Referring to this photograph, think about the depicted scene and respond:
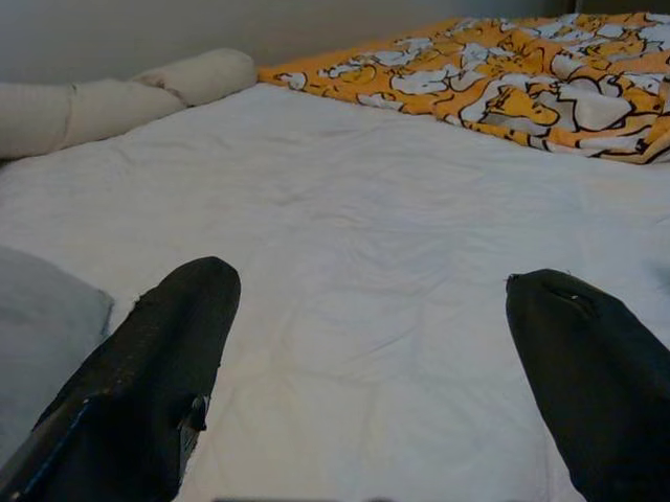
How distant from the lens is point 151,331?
68mm

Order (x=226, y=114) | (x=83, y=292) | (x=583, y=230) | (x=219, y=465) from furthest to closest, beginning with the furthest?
(x=226, y=114), (x=583, y=230), (x=83, y=292), (x=219, y=465)

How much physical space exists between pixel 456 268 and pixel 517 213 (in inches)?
4.97

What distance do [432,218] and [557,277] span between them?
0.45m

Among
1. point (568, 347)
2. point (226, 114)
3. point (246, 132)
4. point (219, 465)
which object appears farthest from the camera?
point (226, 114)

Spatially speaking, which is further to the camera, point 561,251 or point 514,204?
point 514,204

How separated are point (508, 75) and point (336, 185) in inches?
19.31

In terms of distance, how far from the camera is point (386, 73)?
1.05 meters

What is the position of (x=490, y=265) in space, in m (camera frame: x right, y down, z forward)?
(0.159, 0.013, 0.447)

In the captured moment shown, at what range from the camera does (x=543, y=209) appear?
1.683 ft

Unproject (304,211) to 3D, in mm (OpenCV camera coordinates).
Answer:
(-46, -56, 585)

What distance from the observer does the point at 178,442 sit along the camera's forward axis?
71 millimetres

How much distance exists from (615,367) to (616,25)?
1403mm

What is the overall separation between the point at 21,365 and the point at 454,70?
99.1 centimetres

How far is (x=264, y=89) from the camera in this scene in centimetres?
112.4

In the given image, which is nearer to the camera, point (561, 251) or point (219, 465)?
point (219, 465)

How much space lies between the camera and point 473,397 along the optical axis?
13.01 inches

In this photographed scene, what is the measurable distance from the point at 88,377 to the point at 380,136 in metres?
0.74

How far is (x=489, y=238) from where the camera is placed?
483 mm

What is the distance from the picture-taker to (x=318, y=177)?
662 millimetres

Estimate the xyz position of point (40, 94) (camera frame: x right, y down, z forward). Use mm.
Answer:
(-646, -345, 929)

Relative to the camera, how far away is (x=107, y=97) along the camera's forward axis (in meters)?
0.98

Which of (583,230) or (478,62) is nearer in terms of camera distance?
(583,230)
